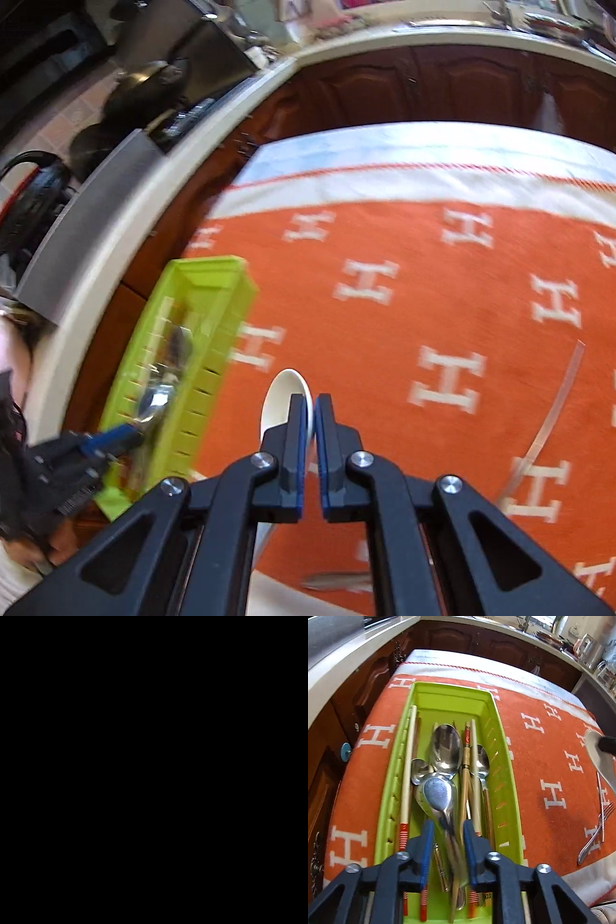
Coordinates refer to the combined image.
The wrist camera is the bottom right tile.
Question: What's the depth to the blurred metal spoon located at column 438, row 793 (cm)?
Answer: Along the camera's viewing axis, the blurred metal spoon located at column 438, row 793 is 14.8 cm out.

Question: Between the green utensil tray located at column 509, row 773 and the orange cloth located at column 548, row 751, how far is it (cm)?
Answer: The direct distance between the orange cloth located at column 548, row 751 and the green utensil tray located at column 509, row 773 works out to 15.7 cm.

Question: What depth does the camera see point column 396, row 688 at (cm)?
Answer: Point column 396, row 688 lies at roughly 26.8 cm from the camera.

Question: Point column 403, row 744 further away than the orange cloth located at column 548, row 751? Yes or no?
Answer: no

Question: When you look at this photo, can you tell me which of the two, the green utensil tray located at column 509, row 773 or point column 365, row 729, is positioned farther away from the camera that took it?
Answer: From the camera's viewpoint, the farther of the green utensil tray located at column 509, row 773 and point column 365, row 729 is point column 365, row 729.

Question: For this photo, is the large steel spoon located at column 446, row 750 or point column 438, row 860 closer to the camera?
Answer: From the camera's viewpoint, the closer of the large steel spoon located at column 446, row 750 and point column 438, row 860 is point column 438, row 860.

